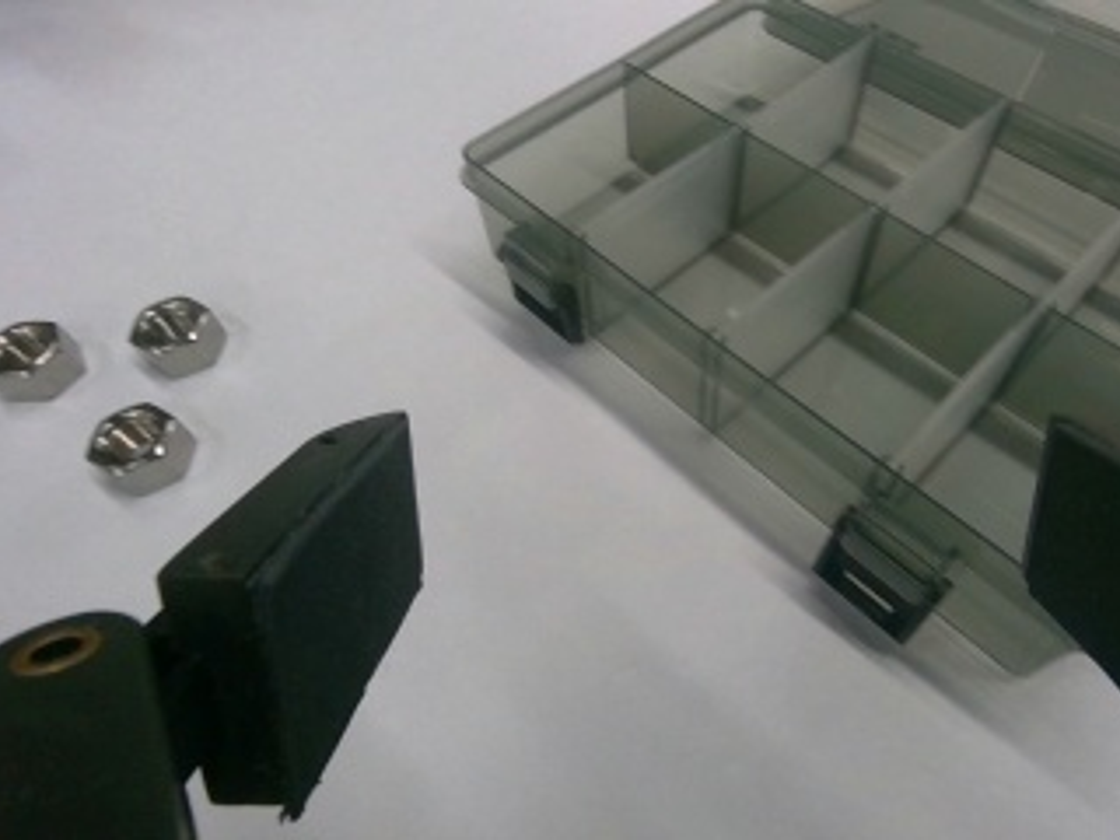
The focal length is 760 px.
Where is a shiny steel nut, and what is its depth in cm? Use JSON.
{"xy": [180, 337], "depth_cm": 21.7}
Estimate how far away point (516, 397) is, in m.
0.218
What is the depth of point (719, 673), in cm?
17.4
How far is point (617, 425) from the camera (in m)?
0.212
